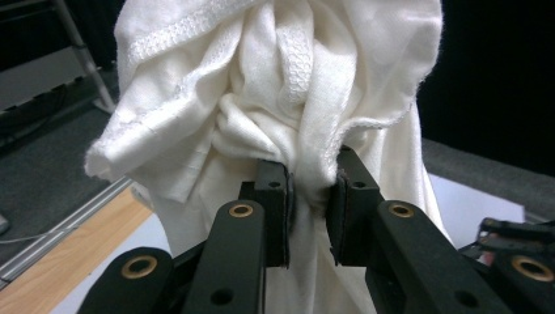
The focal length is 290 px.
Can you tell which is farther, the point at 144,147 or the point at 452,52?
the point at 452,52

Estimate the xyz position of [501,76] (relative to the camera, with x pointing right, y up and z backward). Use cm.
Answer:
(87.1, 31.4, -109.4)

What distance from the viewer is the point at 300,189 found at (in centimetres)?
9.4

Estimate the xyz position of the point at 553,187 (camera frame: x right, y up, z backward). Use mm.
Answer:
(1181, -131, -1212)

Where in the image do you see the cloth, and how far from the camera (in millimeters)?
(275, 84), 95 millimeters

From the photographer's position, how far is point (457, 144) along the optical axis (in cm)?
135.3

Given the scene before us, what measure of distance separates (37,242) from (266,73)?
1.402m

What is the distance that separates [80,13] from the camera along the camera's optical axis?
1.360 meters

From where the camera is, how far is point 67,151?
1.443 meters

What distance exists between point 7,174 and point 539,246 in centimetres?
185.8

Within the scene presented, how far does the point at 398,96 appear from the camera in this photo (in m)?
0.093

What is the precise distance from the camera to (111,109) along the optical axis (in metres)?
1.634

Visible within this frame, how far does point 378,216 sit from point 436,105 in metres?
1.451

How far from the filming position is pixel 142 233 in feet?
1.355

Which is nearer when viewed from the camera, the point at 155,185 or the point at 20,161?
the point at 155,185

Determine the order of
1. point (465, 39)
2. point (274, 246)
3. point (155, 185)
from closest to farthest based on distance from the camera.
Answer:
point (274, 246) → point (155, 185) → point (465, 39)

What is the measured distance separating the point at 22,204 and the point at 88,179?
257 millimetres

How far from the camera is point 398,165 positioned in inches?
4.54
